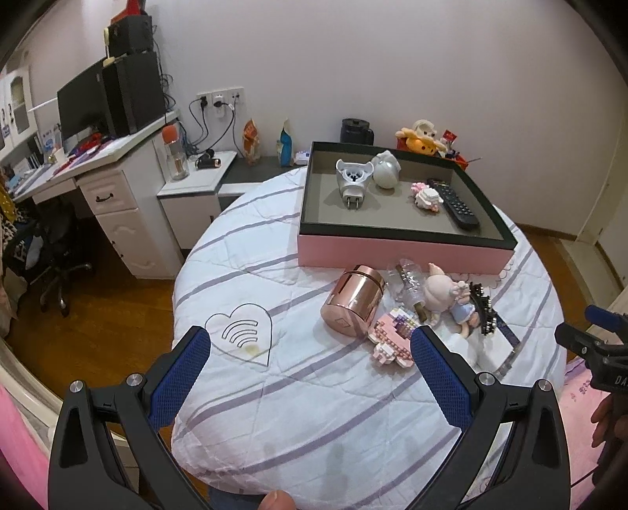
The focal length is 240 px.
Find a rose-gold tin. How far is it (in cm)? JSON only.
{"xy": [353, 300], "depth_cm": 19.7}
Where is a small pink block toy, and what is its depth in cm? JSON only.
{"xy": [427, 195], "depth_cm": 33.2}
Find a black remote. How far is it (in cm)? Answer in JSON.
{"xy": [453, 202], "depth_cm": 34.6}
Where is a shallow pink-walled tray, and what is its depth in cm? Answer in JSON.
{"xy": [404, 251], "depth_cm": 24.7}
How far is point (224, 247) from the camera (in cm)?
28.8
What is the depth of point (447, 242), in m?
0.234
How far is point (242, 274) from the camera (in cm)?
26.0
